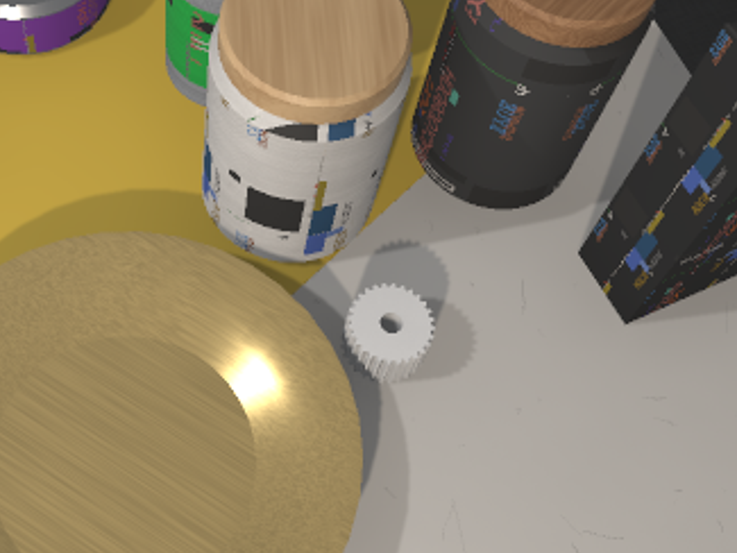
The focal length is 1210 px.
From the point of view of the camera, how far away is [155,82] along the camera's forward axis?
55.9 cm

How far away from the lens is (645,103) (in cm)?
59.5

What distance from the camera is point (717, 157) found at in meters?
0.437

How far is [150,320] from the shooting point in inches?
19.63

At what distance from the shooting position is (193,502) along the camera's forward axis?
0.471 metres

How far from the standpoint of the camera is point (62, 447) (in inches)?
18.60

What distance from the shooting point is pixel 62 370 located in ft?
1.595

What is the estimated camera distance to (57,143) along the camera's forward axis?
537 millimetres
